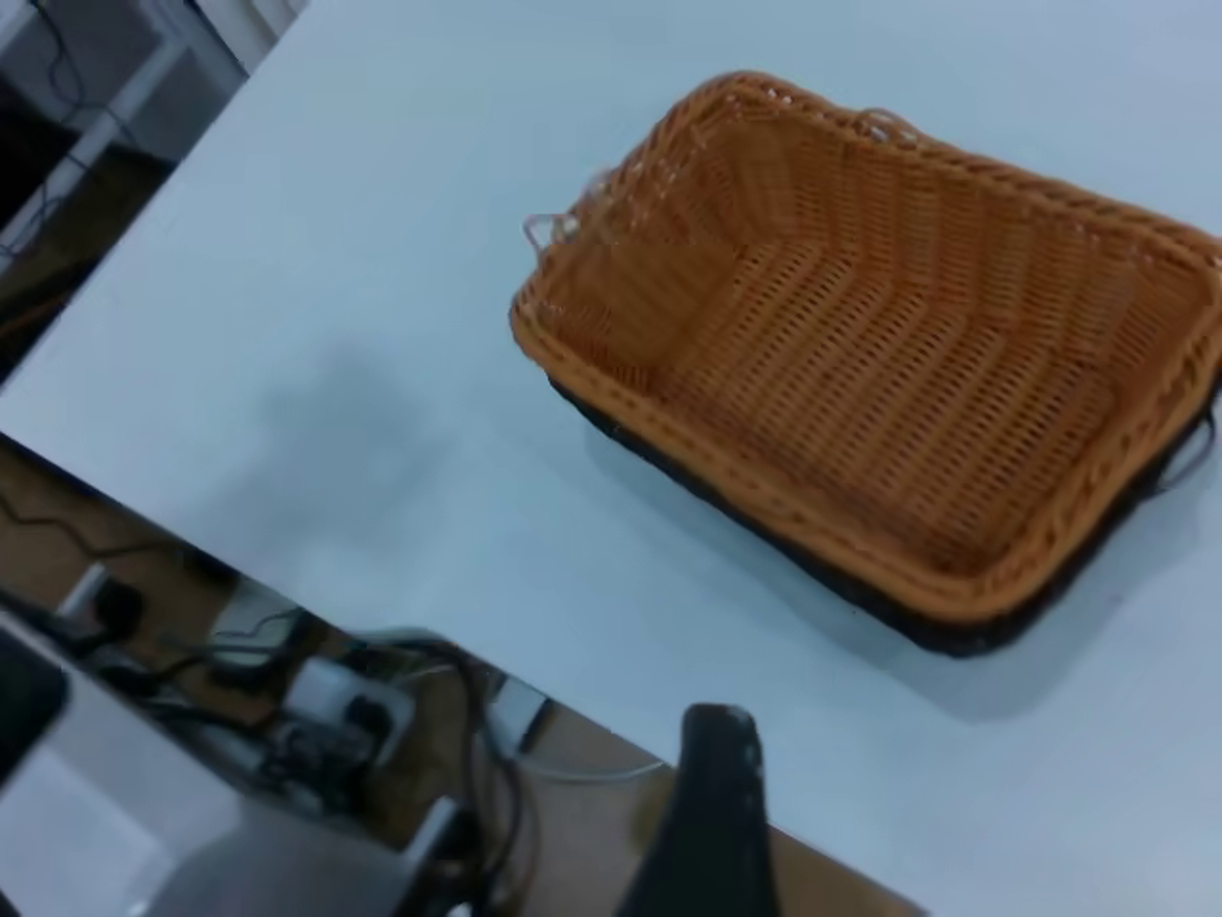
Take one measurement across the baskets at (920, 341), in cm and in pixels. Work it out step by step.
Actual size ≈ 31.2 cm
Endpoints: (638, 146), (1147, 498)
Apparent size = sqrt((1147 - 638)^2 + (498 - 146)^2) = 619 px
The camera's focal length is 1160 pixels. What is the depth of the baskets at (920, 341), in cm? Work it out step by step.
Depth = focal length * actual size / apparent size = 1160 * 31.2 / 619 = 58.5 cm
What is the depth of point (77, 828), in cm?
100.2
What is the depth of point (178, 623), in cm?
177.3
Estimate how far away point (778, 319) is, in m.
0.66
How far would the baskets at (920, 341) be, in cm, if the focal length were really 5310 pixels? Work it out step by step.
Depth = focal length * actual size / apparent size = 5310 * 31.2 / 619 = 267.6 cm
